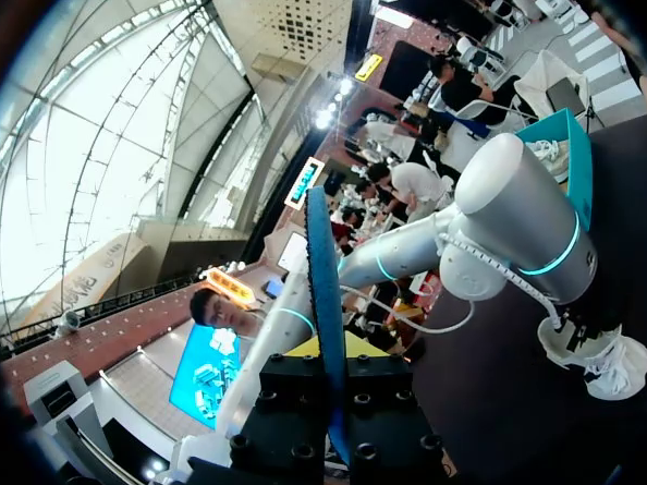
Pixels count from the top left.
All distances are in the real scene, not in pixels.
Distance from the spot at pixel [413, 286] to the spot at pixel [285, 131]?
Approximately 5.59 m.
quick check: the spot at pixel [233, 338] or the spot at pixel [245, 84] closer to cam?
The spot at pixel [233, 338].
What's the range from the camera to the spot at pixel [413, 286]?
Approximately 2.12 m.
